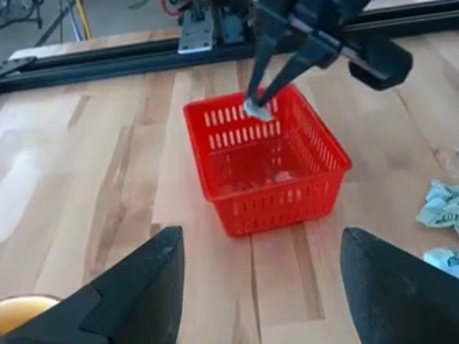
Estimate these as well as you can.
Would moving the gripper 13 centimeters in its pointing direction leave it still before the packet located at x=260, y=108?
Yep
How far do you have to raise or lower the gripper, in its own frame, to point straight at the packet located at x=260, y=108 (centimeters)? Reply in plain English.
The gripper should go 2.6 centimeters down.
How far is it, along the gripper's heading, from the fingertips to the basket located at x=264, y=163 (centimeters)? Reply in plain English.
31.1 centimeters or so.
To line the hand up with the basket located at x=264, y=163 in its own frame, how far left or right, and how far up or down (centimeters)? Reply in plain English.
The gripper should go 2.8 centimeters right and 8.5 centimeters down.
